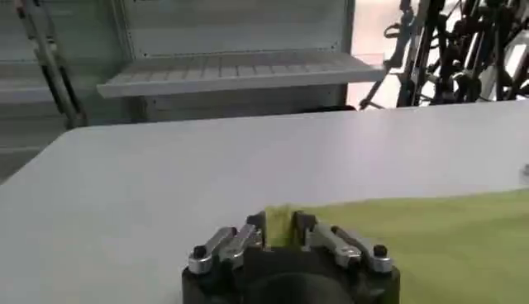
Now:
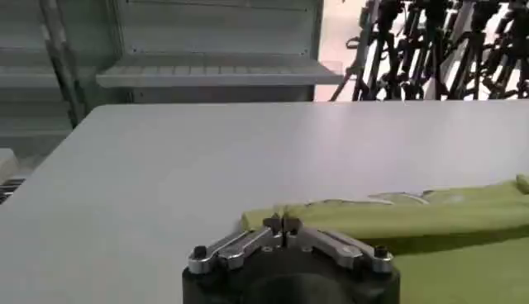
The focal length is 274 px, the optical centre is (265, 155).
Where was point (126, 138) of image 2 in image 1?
[86, 184]
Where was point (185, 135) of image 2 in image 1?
[173, 175]
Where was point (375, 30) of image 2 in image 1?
[420, 13]
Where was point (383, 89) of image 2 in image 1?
[432, 83]
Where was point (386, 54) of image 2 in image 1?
[436, 41]
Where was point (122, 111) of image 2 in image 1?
[98, 137]
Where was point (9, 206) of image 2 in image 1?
out of view
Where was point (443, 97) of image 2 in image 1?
[506, 89]
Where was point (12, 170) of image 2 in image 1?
out of view
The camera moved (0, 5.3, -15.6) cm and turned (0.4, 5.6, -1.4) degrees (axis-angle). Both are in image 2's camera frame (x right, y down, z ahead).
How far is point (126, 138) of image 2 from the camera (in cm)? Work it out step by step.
In image 1: (86, 184)
Lens distortion: small
Corrected for the turn = (86, 184) rotated by (-0.4, -5.6, 1.4) degrees = (44, 183)
Disparity in x = 44 - 126 = -82 px
Pixels from centre = 44 - 265 = -221 px
Depth = (focal length * move right - pixels from centre * move ahead) / disparity = (274 * 0 - (-221) * (-15.6)) / (-82) = (0 - 3447.6) / (-82) = -3447.6 / (-82) = 42.0 cm
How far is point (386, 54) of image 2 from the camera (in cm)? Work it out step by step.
In image 1: (436, 41)
Lens distortion: small
Corrected for the turn = (436, 41) rotated by (-0.4, -5.6, 1.4) degrees = (403, 53)
Disparity in x = 403 - 386 = 17 px
Pixels from centre = 403 - 265 = 138 px
Depth = (focal length * move right - pixels from centre * move ahead) / disparity = (274 * 0 - 138 * (-15.6)) / 17 = (0 - (-2152.8)) / 17 = 2152.8 / 17 = 126.6 cm
